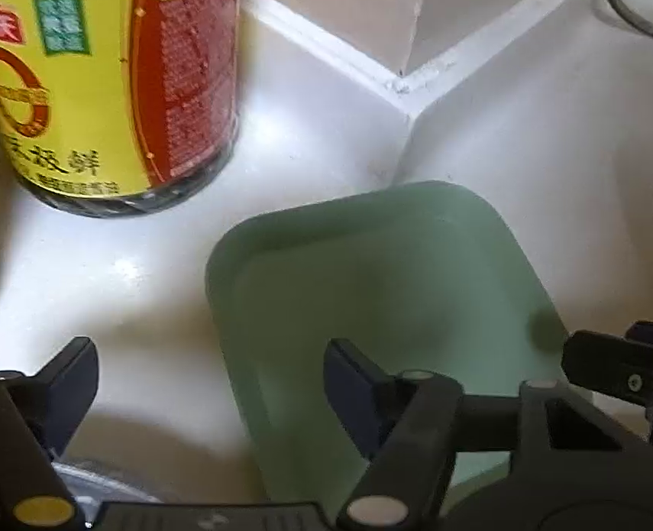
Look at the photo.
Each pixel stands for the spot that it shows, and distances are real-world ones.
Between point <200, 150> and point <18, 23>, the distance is 9.6 cm.
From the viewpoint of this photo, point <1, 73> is 16.3 cm away.
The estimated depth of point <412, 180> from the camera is 26.6 cm.
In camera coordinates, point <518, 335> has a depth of 23.6 cm.
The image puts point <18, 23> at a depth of 14.3 cm.
